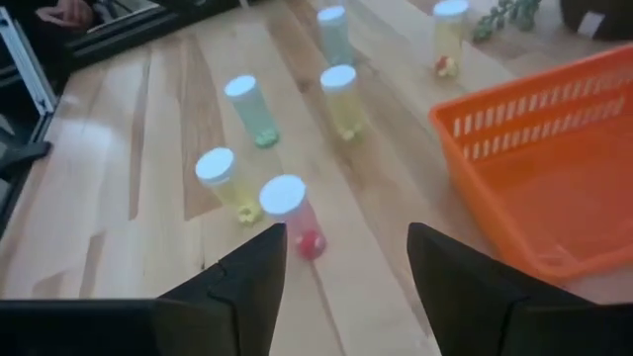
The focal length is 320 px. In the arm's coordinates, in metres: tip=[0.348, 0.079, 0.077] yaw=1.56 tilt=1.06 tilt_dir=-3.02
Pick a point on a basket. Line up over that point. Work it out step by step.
Basket: at (534, 188)
Spot straight below the gripper: (373, 317)
Error right in the image ≈ 0.112 m
Error up in the image ≈ 0.072 m
Image right, in the arm's axes = (cos(yaw), sin(yaw)) = (cos(1.56), sin(1.56)) = (0.011, 1.000)
Image up, in the arm's axes = (-sin(yaw), cos(yaw)) = (-1.000, 0.011)
Move = error right * image right + error up * image up = 0.112 * (0.011, 1.000) + 0.072 * (-1.000, 0.011) = (-0.071, 0.113) m
Target = tip + move = (0.348, 0.079) + (-0.071, 0.113) = (0.277, 0.192) m
Length of the move = sqrt((-0.071)^2 + 0.113^2) = 0.133 m
Lined up already (within 0.02 m)? 0.133 >= 0.02, so no
